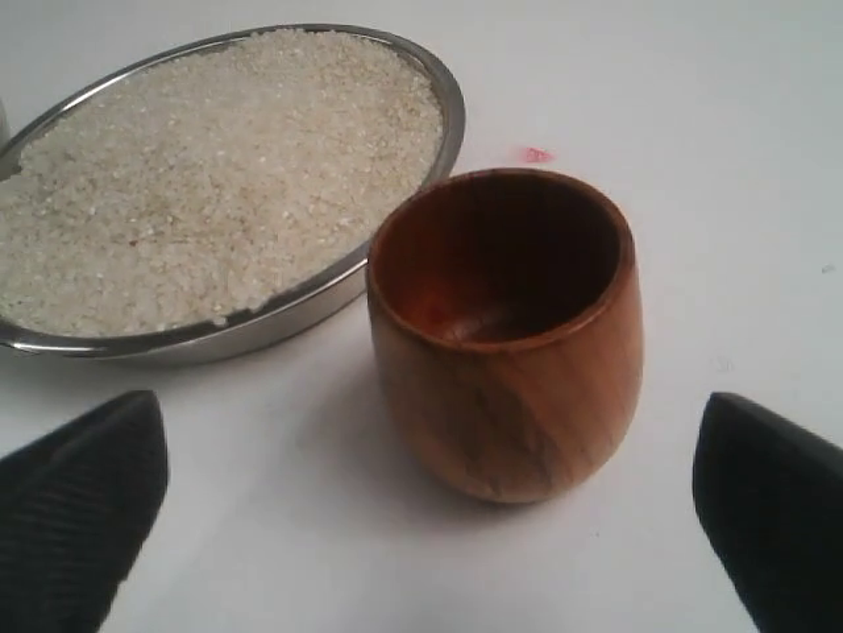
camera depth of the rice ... 10.4 inches.
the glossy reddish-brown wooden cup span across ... 2.6 inches.
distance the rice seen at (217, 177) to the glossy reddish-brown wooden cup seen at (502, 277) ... 5.1 inches.
